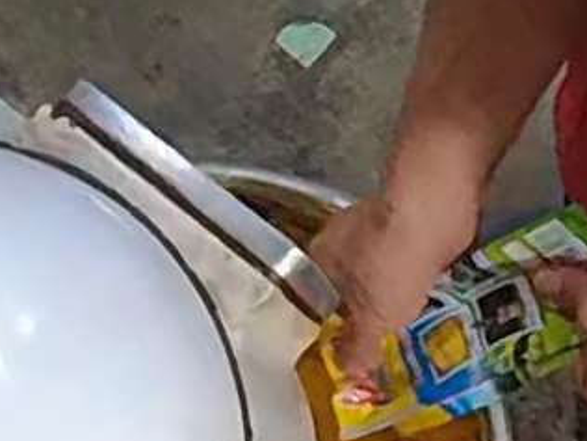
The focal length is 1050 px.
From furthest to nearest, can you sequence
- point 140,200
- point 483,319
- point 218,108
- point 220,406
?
1. point 218,108
2. point 483,319
3. point 140,200
4. point 220,406

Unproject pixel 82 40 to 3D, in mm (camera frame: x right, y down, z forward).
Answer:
(-312, -268, 1590)

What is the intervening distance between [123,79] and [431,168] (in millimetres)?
1092

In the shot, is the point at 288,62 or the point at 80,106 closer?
the point at 80,106

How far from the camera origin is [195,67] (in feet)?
5.105

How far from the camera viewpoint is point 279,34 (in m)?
1.542

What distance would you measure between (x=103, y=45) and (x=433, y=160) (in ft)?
3.722

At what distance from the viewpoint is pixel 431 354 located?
621 millimetres

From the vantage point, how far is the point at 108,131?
1.243 feet

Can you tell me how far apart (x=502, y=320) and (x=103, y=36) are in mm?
1120

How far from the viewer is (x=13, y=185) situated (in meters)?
0.324

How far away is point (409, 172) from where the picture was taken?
532mm

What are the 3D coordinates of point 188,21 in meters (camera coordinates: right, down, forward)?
(-0.155, -0.295, 1.572)

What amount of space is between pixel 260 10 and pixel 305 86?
0.448 ft

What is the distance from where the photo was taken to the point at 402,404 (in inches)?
25.17

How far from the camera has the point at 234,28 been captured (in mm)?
1565

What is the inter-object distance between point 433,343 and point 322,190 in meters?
0.150

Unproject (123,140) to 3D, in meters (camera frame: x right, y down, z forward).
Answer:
(-0.060, -0.028, 0.380)

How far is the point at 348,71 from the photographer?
152.9cm

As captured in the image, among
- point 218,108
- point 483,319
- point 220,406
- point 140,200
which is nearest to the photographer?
point 220,406

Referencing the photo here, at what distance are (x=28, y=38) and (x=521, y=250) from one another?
3.848 ft

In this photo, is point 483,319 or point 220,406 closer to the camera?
point 220,406

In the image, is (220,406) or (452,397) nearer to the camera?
(220,406)
